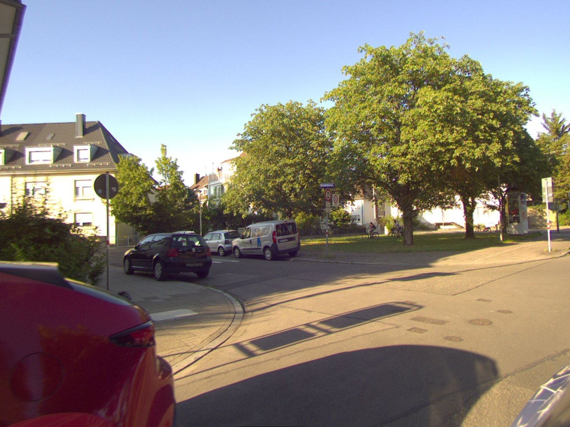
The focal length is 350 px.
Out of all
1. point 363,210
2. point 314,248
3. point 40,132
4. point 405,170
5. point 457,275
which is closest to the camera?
point 457,275

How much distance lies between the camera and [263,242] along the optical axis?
17468 mm

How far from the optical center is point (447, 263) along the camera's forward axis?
13.1 metres

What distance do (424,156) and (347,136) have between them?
13.9 ft

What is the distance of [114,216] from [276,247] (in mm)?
23666

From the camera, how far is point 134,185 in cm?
2933

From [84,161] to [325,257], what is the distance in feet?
95.6

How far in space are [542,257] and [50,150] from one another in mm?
40069

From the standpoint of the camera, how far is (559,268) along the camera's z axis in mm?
10141

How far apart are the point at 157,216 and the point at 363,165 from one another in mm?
19927

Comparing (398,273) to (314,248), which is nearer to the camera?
(398,273)

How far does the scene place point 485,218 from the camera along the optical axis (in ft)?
204

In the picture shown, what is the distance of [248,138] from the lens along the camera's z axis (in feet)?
81.4

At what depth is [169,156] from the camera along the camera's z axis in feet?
105

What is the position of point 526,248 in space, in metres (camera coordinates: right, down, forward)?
(11.24, 1.56, 17.11)

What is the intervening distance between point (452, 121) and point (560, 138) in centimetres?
4978

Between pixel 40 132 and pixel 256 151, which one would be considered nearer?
pixel 256 151

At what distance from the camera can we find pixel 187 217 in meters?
32.2

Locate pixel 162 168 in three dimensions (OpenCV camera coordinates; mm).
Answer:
(-11450, -4031, 32401)

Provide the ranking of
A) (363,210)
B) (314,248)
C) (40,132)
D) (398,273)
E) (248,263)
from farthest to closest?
(363,210) → (40,132) → (314,248) → (248,263) → (398,273)

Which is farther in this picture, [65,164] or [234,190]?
[65,164]

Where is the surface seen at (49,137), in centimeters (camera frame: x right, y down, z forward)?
(-2561, -792, 3707)

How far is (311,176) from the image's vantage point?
80.0 ft
